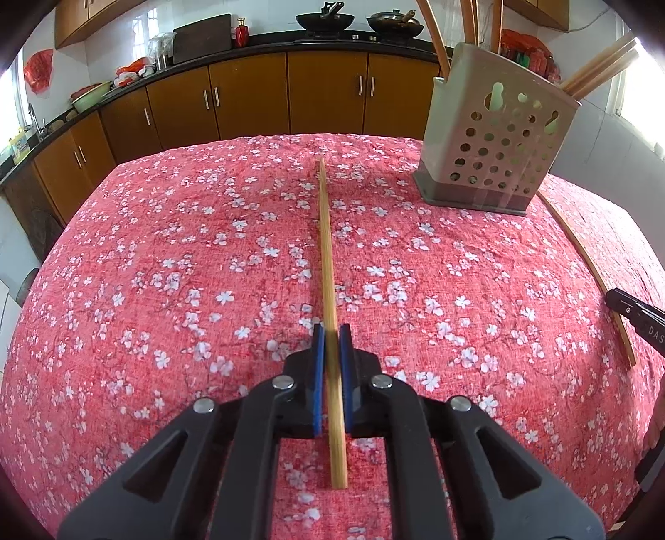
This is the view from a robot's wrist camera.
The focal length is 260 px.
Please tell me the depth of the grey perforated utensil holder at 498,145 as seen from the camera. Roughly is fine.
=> 16cm
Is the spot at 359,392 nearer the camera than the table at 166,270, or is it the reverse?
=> The spot at 359,392
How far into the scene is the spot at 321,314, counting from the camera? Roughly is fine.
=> 14cm
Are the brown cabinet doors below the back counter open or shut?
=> The brown cabinet doors below the back counter are shut.
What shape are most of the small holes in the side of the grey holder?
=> Round
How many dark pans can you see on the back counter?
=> Two
